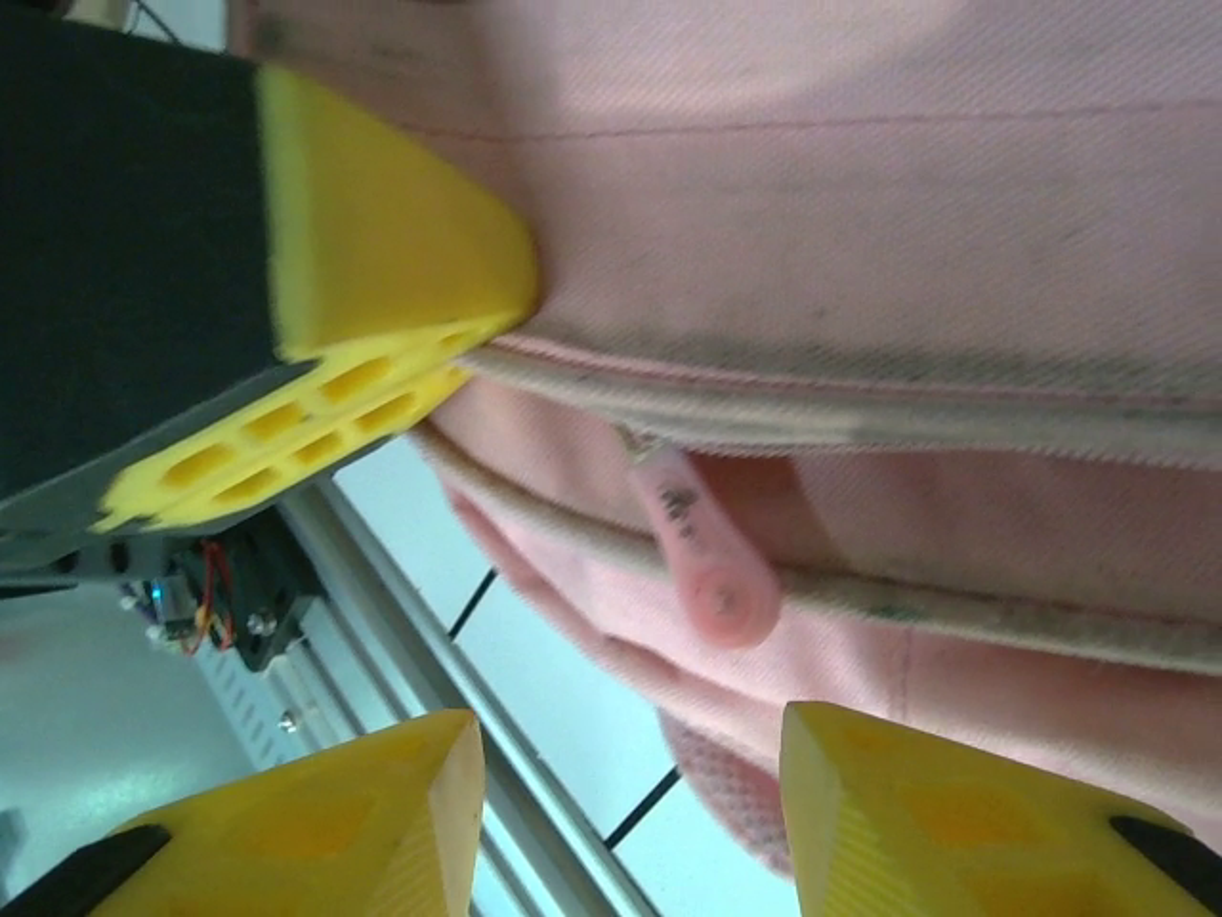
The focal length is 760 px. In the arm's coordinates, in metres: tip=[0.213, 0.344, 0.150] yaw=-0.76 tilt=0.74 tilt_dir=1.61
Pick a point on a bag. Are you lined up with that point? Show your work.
Bag: pixel (881, 253)
Where the gripper would land, going straight down: (752, 677)
Error right in the picture: about 0.029 m
Error up in the picture: about 0.059 m
Picture right, in the arm's axes = (cos(yaw), sin(yaw)) = (cos(-0.76), sin(-0.76)) = (0.725, -0.689)
Picture up, in the arm's axes = (-sin(yaw), cos(yaw)) = (0.689, 0.725)
Move = error right * picture right + error up * picture up = 0.029 * (0.725, -0.689) + 0.059 * (0.689, 0.725) = (0.062, 0.023) m
New position = tip + move = (0.213, 0.344) + (0.062, 0.023) = (0.275, 0.367) m
Distance to move = sqrt(0.062^2 + 0.023^2) = 0.066 m
Lined up (within 0.02 m)? 0.066 >= 0.02, so no
